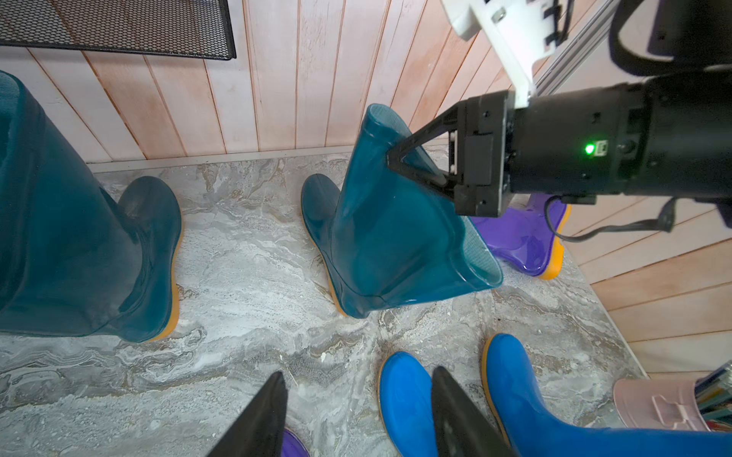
Query: Does `assert z(the darker purple rubber boot at (x=293, y=441)) <= z(the dark teal boot at (x=87, y=251))` pass, with z the distance along the camera's optical axis?
Result: no
Query: Sweeping your eyes across the image from left to right, which do you reach first, the dark teal boot at (x=87, y=251) or the darker purple rubber boot at (x=293, y=441)?
Result: the dark teal boot
Query: Camera's view: is leftward or rightward the way to push the darker purple rubber boot at (x=293, y=441) so it ends up touching the dark teal boot at (x=87, y=251)?
Result: leftward
Query: If a gradient fades the image to black at its bottom edge, which of the darker purple rubber boot at (x=293, y=441) or the dark teal boot at (x=87, y=251) would be dimmed more?
Result: the darker purple rubber boot
Query: Pulling a blind down over this picture from the top, which disappears first: the darker purple rubber boot at (x=293, y=441) or the dark teal boot at (x=87, y=251)?
Result: the dark teal boot
